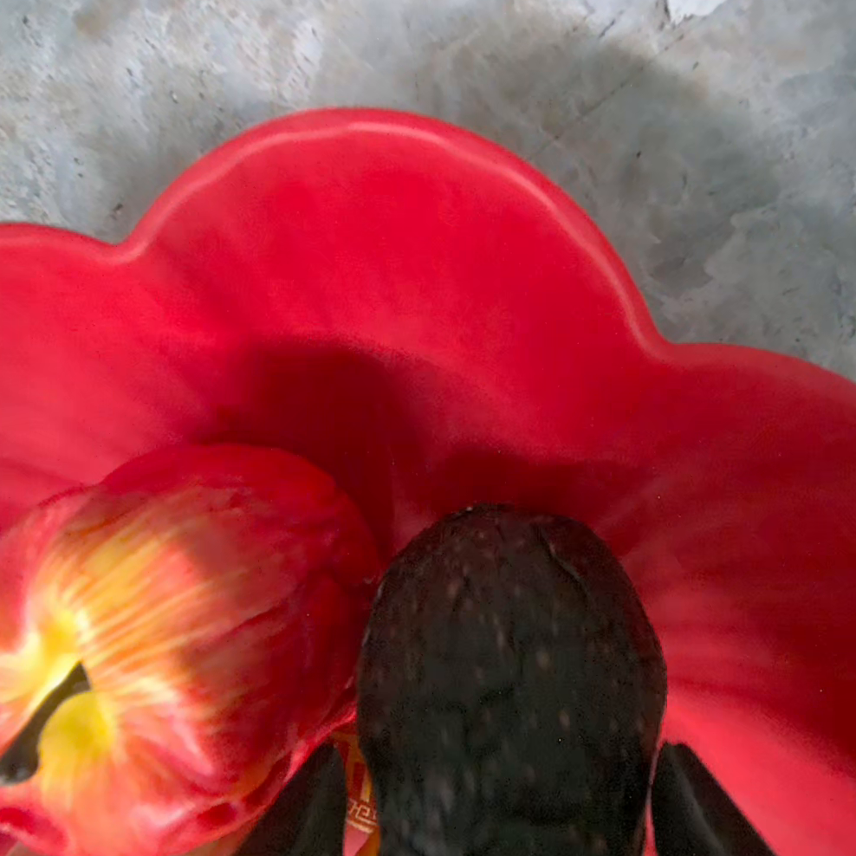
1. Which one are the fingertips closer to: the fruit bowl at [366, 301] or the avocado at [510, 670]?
Should be the avocado.
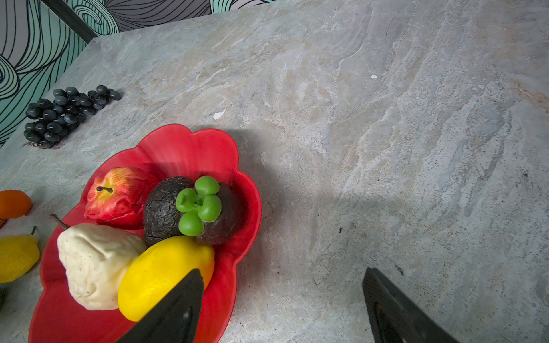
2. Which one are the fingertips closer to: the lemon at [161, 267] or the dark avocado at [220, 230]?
Should be the dark avocado.
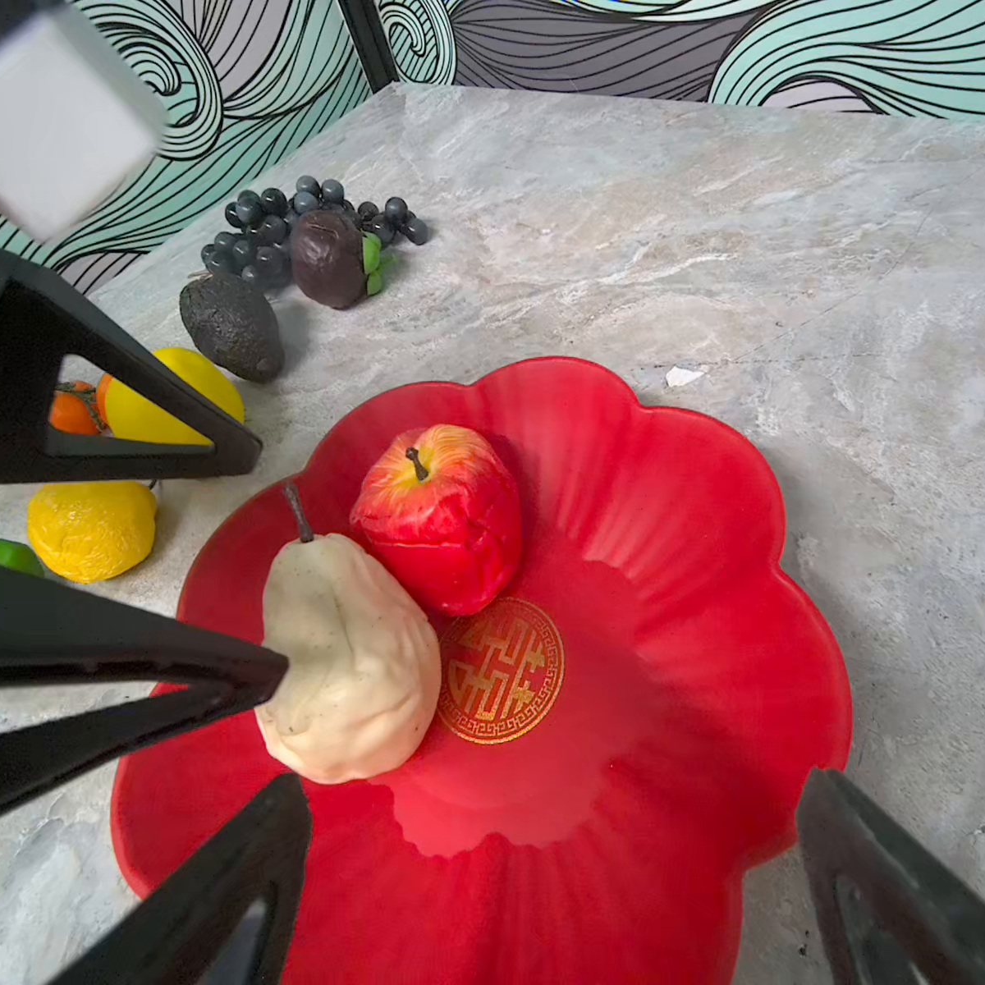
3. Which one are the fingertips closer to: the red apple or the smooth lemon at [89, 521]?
Should be the red apple.
